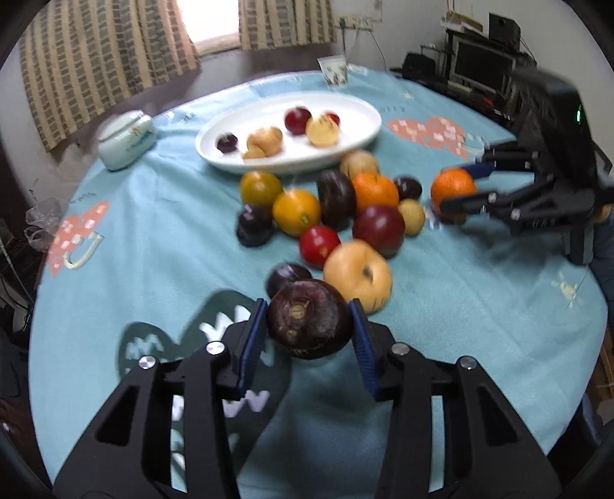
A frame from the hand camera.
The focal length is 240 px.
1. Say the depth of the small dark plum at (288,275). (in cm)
About 14.7 cm.
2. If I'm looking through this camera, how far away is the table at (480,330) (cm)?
About 12.5 cm.
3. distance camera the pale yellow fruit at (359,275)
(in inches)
About 5.3 in.
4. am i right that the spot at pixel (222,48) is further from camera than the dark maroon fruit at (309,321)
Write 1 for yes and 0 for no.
1
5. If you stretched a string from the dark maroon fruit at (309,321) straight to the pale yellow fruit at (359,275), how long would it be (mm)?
About 50 mm.
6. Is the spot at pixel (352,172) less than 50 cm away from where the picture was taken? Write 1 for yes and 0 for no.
1
